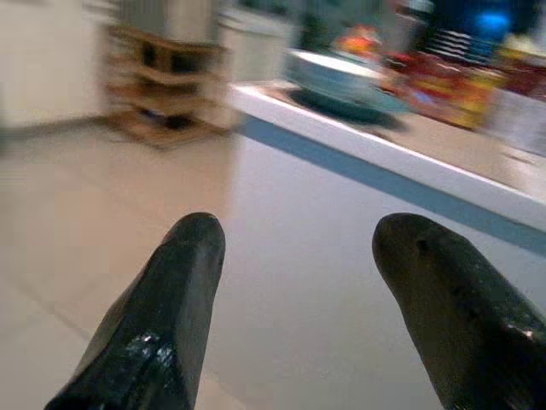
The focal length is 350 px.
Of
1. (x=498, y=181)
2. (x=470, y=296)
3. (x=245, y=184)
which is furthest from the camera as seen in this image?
(x=245, y=184)

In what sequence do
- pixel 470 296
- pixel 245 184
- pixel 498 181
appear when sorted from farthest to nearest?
pixel 245 184, pixel 498 181, pixel 470 296

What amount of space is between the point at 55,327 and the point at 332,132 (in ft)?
2.832

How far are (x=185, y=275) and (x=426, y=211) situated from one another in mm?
494

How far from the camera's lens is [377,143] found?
0.496 metres

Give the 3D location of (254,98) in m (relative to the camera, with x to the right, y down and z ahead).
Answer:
(-0.030, -0.165, 0.560)

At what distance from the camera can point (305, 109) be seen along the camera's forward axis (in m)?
0.540

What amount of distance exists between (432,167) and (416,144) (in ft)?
0.195

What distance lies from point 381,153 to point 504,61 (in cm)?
48.2

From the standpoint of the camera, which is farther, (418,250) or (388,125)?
(388,125)

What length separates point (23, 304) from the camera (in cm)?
91.6

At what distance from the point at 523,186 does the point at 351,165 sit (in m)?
0.231

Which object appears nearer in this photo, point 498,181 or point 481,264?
point 481,264

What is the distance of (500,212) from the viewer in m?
0.451

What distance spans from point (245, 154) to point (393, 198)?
262 mm

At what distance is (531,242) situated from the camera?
452mm

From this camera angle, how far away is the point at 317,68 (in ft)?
1.799

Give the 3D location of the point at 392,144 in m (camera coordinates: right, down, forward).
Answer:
(0.170, -0.080, 0.494)

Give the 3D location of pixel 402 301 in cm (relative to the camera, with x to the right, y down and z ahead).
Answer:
(3.3, 2.6, 8.9)

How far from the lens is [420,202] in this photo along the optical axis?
1.639 ft

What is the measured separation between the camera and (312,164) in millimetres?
558

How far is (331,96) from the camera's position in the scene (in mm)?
548
